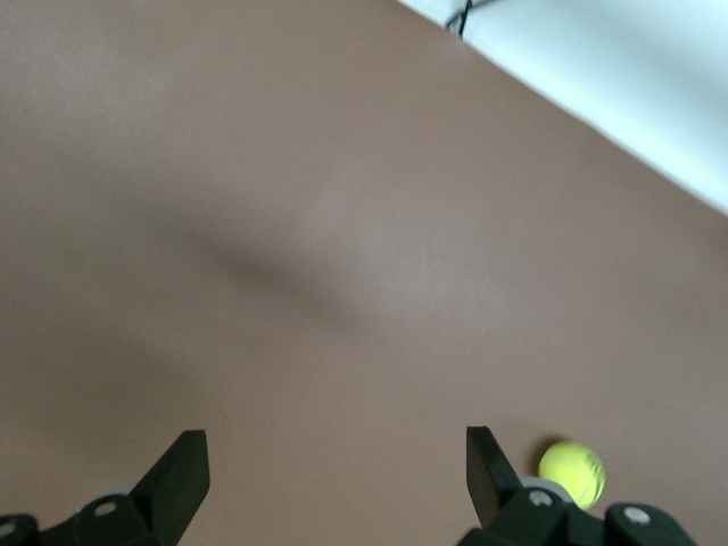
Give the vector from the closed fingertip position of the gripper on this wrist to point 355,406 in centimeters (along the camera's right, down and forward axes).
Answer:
(-0.2, 9.4, 35.0)

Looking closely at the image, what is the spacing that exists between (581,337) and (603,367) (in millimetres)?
47

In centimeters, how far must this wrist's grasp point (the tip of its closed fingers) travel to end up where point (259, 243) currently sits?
36.6

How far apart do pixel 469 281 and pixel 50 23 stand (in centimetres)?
54.4

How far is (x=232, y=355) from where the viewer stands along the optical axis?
1.659 ft

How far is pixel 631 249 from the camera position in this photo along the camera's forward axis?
20.29 inches

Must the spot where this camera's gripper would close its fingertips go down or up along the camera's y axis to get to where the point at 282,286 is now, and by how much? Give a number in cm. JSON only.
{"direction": "up", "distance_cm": 4.7}

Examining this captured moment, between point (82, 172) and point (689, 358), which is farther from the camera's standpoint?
point (689, 358)

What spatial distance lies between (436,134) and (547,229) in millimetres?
169

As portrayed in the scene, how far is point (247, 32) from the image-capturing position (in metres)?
0.48

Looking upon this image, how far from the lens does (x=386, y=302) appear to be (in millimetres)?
508

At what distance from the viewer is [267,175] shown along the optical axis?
0.49 meters

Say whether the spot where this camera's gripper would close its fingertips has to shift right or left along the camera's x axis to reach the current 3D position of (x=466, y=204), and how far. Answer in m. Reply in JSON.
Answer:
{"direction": "right", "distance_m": 0.126}

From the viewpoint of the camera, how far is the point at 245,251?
0.50 metres

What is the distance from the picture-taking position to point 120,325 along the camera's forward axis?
0.50 meters

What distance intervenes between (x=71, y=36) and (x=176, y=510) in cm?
55.3

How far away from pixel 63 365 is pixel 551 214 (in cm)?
58.8

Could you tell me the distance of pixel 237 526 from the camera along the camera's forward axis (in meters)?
0.52

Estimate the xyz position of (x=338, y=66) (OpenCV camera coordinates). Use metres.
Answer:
(-0.032, -0.234, 0.491)

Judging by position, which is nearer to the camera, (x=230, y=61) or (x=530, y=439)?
(x=230, y=61)

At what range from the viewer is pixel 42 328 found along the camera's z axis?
1.626 ft

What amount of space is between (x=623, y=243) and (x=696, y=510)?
0.34m

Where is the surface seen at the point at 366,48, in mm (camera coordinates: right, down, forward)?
(0, -254, 491)

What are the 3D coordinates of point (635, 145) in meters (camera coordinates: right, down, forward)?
(0.313, -0.151, 0.509)
